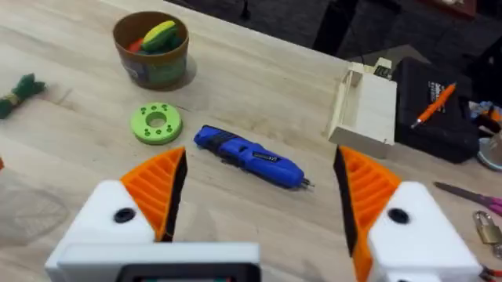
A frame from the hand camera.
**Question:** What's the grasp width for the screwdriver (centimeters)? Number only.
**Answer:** 5.2

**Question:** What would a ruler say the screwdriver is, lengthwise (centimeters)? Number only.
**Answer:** 22.1

